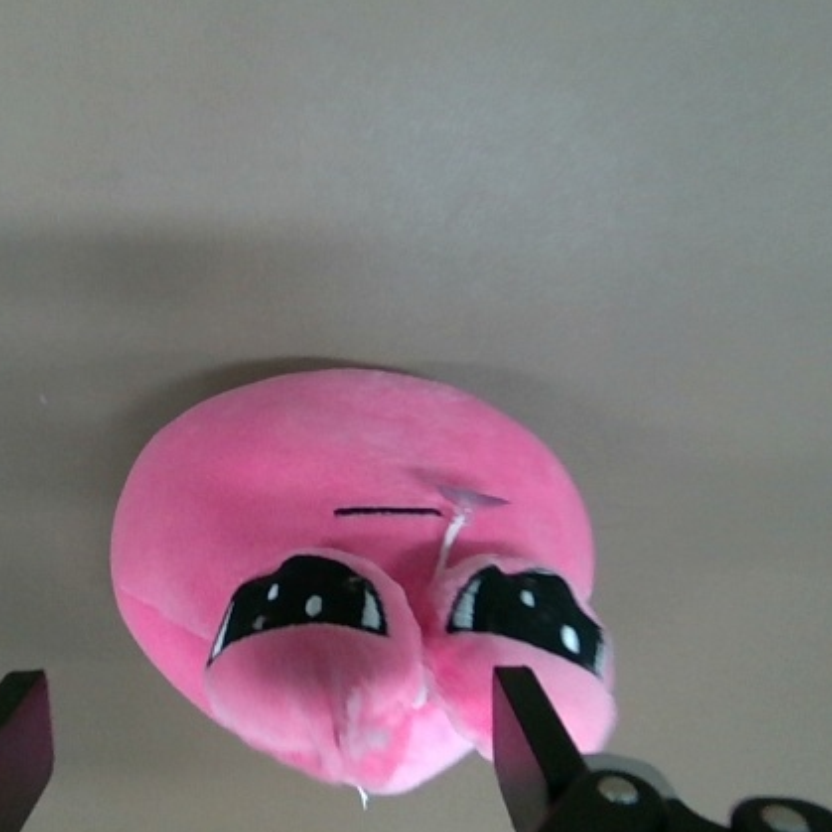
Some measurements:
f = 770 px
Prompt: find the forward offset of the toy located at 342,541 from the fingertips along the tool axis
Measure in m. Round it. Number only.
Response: 0.07

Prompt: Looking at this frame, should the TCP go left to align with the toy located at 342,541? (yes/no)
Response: No

